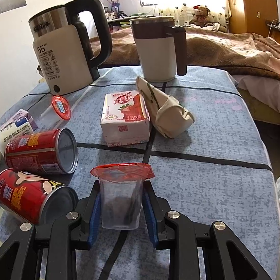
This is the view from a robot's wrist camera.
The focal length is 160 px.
width of the pink carton located at (124, 118)? No need to be exact.
Answer:
5 centimeters
Give the depth of the pink carton located at (124, 118) relative to the camera. No need to be exact.
Answer:
17 centimeters
